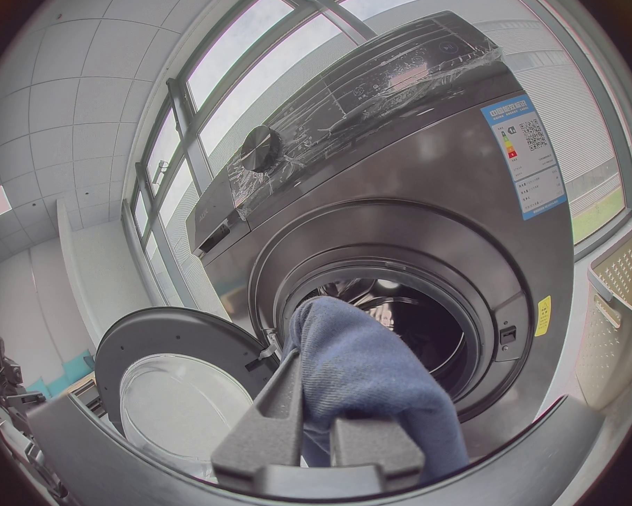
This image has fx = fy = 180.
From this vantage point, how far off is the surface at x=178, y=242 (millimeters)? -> 1884 millimeters
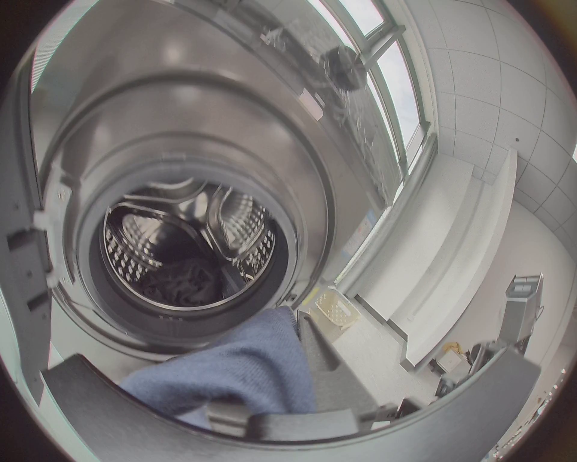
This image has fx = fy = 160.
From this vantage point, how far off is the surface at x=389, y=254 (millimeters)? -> 1988 millimeters
